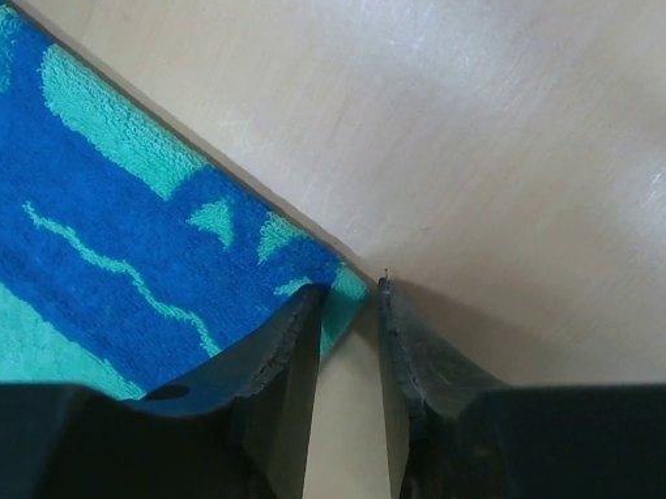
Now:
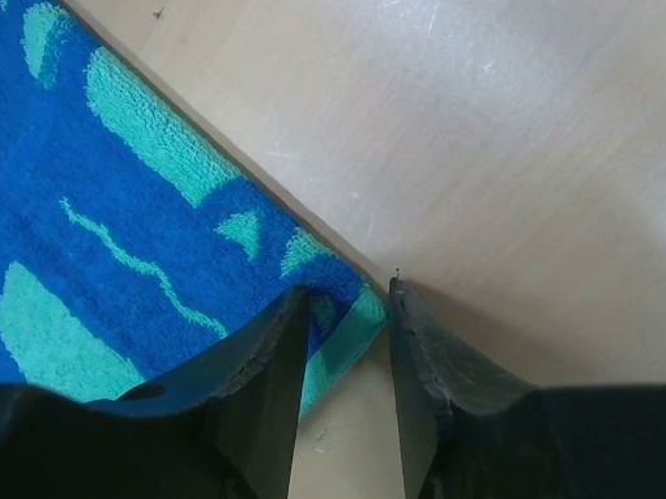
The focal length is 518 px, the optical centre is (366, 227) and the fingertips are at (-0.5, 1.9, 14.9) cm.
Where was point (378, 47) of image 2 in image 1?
[318, 3]
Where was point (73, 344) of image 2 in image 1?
[48, 349]
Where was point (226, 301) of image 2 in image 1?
[202, 292]
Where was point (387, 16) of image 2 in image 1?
out of view
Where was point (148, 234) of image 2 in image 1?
[116, 232]
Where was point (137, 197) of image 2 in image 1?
[103, 195]
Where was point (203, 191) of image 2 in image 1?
[171, 183]
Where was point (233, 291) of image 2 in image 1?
[208, 283]
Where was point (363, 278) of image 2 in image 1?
[339, 258]
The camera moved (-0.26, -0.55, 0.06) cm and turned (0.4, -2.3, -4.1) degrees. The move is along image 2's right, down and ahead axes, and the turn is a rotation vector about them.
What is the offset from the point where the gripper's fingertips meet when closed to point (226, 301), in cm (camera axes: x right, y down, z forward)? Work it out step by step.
Same point in image 1: (202, 292)
Lens distortion: small
With the camera's turn undone = (202, 292) rotated by (-0.4, 2.3, 4.1) degrees = (220, 284)
Shift in y = 284 - 301 = -17 px
Pixels from centre = 284 - 227 = 57 px
Depth = (focal length * move down - pixels from centre * move ahead) / shift = (518 * (-0.55) - 57 * 0.06) / (-17) = (-284.9 - 3.42) / (-17) = -288.32 / (-17) = 17.0 cm
Right of the camera = (x - centre x) * depth / focal length = (226 - 366) * 17.0 / 518 = -4.6 cm
Down from the camera = (y - centre y) * depth / focal length = (301 - 227) * 17.0 / 518 = 2.4 cm
From the fingertips = (right, down, depth) - fingertips = (-4.6, 2.4, 17.0) - (-0.5, 1.9, 14.9) = (-4.1, 0.5, 2.1) cm
Between the fingers? maybe
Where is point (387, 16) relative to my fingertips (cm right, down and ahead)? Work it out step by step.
Same point in image 1: out of view, so can't triangulate
Depth by eye ≈ 14.4 cm
Right of the camera = (x - centre x) * depth / focal length = (387 - 366) * 14.4 / 518 = 0.6 cm
Down from the camera = (y - centre y) * depth / focal length = (16 - 227) * 14.4 / 518 = -5.9 cm
From the fingertips = (right, down, depth) - fingertips = (0.6, -5.9, 14.4) - (-0.5, 1.9, 14.9) = (1.1, -7.8, -0.5) cm
Between the fingers? no
